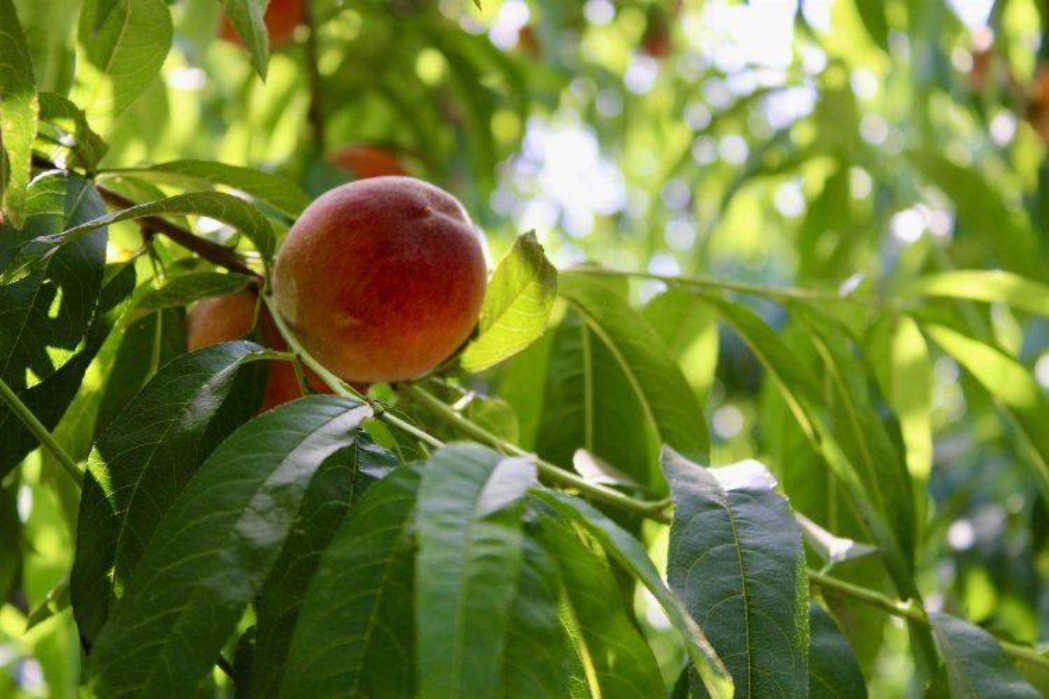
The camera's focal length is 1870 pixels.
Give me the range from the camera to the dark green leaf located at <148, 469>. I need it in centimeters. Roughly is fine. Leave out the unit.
54

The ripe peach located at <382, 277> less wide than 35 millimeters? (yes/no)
No.

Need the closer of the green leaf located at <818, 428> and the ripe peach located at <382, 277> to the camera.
ripe peach

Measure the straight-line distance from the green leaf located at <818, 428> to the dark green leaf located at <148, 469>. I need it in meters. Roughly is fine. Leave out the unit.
0.29

